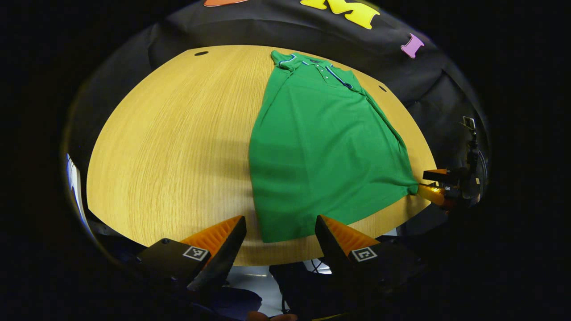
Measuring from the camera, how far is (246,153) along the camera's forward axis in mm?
166

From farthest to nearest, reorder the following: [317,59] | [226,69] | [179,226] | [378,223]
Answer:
1. [317,59]
2. [226,69]
3. [378,223]
4. [179,226]

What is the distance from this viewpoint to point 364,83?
1.397ft

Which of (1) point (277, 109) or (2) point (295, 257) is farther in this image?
(1) point (277, 109)

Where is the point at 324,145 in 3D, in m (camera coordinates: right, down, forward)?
(0.059, -0.029, 0.198)

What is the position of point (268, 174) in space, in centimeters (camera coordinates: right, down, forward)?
(-1.8, 1.5, 15.9)

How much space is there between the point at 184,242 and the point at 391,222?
0.937ft

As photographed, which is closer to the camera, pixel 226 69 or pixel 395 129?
pixel 226 69

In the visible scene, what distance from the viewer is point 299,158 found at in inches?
7.00

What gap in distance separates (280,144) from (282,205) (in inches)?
3.39

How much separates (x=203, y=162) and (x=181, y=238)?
10.3cm

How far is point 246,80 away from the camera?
23.6 cm

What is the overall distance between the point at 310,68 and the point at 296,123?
0.301m

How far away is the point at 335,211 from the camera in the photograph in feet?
0.521

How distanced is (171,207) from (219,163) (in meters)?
0.084

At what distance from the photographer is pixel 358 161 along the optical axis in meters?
0.201

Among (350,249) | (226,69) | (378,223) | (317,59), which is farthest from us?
(317,59)

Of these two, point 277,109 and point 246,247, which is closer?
point 246,247

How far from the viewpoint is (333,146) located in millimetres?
201

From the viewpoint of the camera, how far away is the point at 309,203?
0.510ft

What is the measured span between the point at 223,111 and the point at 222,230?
0.589 feet

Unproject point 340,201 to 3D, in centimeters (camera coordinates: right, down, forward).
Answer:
(7.1, 5.6, 16.5)

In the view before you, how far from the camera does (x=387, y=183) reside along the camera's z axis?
203 mm
